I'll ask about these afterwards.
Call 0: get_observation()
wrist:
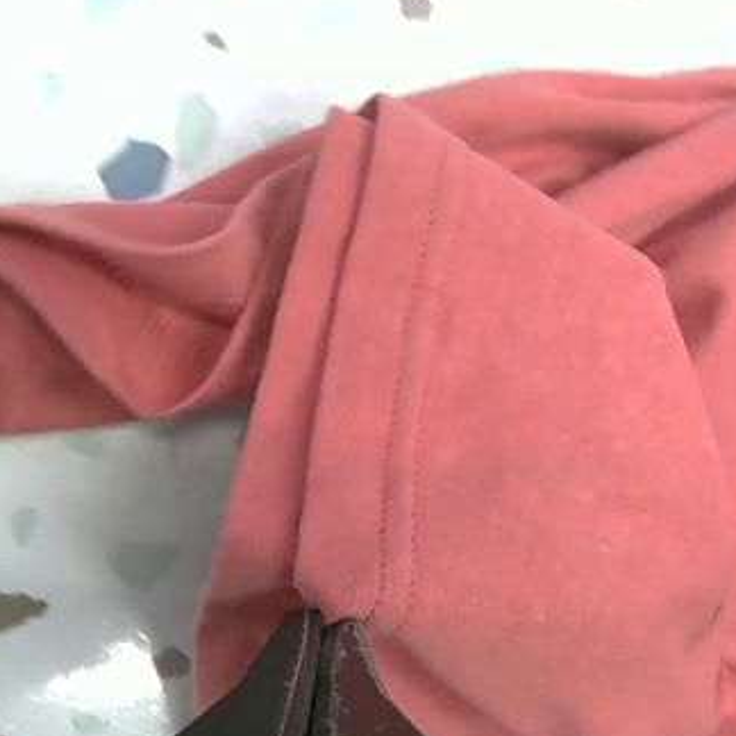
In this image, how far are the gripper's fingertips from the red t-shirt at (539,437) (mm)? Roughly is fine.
58 mm.
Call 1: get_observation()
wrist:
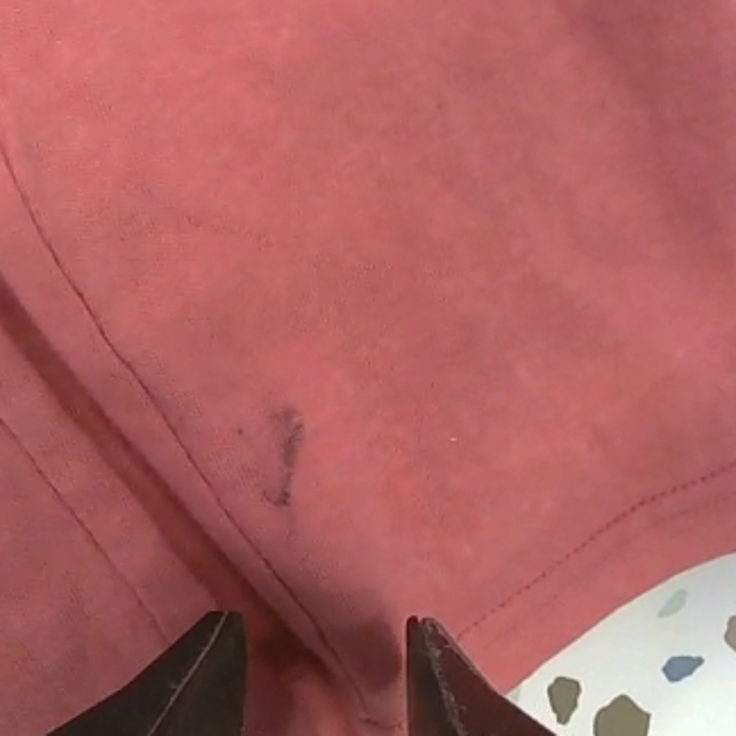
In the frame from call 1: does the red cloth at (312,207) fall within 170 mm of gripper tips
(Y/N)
Y.
